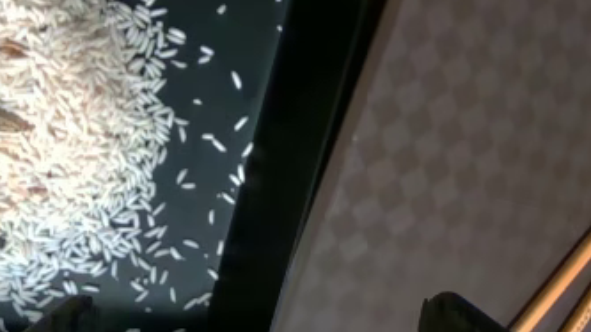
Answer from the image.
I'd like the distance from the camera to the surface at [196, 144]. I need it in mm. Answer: 219 millimeters.
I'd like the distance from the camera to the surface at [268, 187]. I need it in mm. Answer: 225 millimeters.
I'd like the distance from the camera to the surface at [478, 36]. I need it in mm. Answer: 253 millimeters.
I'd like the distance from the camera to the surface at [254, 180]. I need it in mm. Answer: 230 millimeters.
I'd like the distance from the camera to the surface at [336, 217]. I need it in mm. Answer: 252 millimeters.
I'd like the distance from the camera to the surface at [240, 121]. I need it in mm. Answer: 224 millimeters.
